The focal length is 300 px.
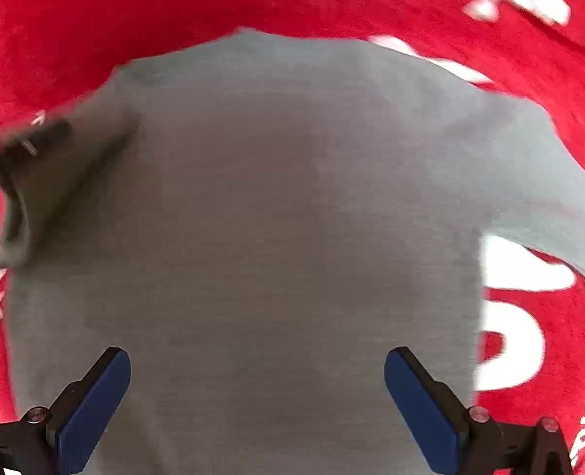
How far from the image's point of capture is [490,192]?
0.166m

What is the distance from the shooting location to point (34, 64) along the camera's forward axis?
0.189 metres

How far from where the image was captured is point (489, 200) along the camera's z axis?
16.4cm

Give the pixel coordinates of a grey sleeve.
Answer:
[68,174]

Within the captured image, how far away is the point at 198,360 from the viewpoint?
15.7 cm

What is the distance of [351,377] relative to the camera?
5.70 inches

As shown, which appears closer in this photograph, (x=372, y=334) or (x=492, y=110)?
(x=372, y=334)

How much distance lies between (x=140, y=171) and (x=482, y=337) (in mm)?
261

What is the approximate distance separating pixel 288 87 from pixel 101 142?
0.157 metres

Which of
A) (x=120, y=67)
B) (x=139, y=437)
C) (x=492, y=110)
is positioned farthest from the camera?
(x=120, y=67)

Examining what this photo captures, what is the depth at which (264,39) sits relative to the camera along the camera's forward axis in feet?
0.746

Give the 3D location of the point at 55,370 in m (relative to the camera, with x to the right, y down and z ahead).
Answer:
(-0.183, 0.101, 0.165)

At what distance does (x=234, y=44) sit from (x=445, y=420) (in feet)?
0.965

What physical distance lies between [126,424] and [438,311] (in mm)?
204

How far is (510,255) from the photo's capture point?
0.153 metres

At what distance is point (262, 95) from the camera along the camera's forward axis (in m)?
0.210

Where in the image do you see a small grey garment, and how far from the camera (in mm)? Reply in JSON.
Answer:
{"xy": [245, 234], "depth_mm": 176}

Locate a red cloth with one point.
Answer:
[116, 3]

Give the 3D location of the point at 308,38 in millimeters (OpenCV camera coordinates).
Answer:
(20, -182, 233)
